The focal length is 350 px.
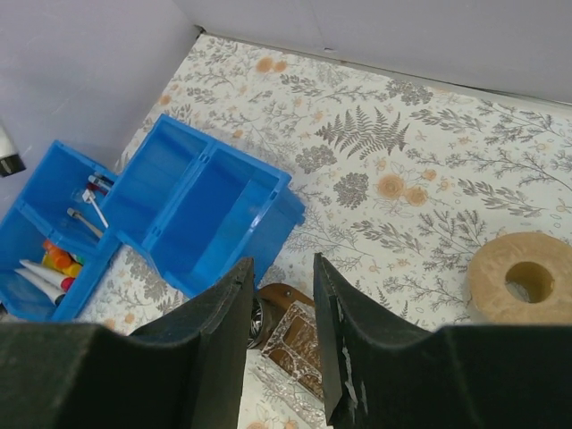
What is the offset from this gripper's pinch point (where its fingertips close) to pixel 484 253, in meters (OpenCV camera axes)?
(0.206, 0.017, 0.210)

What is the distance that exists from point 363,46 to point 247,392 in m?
0.60

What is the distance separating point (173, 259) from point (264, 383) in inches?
9.53

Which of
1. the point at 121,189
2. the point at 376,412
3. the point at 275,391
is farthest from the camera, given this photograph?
the point at 121,189

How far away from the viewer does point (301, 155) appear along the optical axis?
0.62 meters

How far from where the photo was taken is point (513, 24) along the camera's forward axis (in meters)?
0.43

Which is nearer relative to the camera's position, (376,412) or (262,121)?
(376,412)

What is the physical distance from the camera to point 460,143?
0.51m

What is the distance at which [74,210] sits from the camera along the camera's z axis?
0.79 m

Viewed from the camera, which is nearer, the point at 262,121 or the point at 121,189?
the point at 121,189

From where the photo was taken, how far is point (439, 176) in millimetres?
510

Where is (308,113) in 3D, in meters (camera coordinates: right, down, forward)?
(0.041, -0.190, 0.640)

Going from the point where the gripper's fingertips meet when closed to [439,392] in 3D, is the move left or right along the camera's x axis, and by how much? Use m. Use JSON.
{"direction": "right", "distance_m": 0.017}

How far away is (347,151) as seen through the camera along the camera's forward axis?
1.914 ft

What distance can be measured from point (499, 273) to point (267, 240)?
299 mm

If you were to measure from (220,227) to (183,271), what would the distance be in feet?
0.32

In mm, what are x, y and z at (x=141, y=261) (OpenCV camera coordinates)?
(-283, 84, 684)

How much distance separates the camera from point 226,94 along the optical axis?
74.1cm

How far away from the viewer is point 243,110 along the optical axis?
707mm

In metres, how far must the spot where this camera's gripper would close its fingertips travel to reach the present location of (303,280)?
0.40

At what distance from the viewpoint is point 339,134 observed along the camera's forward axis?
0.60m

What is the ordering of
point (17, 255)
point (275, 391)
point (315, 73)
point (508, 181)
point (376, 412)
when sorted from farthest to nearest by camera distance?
point (17, 255)
point (315, 73)
point (275, 391)
point (508, 181)
point (376, 412)

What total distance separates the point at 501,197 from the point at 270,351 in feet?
1.19

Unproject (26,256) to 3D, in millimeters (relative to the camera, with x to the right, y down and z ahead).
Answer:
(-582, 86, 777)

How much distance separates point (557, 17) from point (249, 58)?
536 millimetres

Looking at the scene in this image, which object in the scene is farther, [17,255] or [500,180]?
[17,255]

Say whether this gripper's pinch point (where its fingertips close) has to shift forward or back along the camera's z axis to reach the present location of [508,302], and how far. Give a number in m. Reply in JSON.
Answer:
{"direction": "forward", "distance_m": 0.188}
